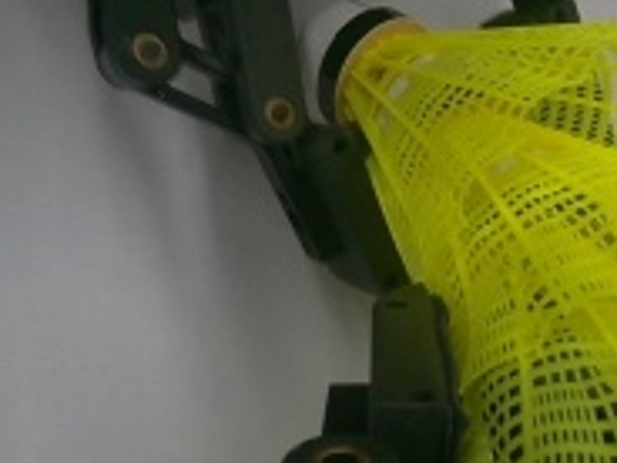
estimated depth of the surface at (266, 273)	16.7 cm.
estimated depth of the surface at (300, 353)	15.8 cm.
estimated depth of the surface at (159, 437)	14.6 cm.
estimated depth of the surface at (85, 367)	15.1 cm.
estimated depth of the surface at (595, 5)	22.8 cm.
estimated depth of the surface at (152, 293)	16.1 cm.
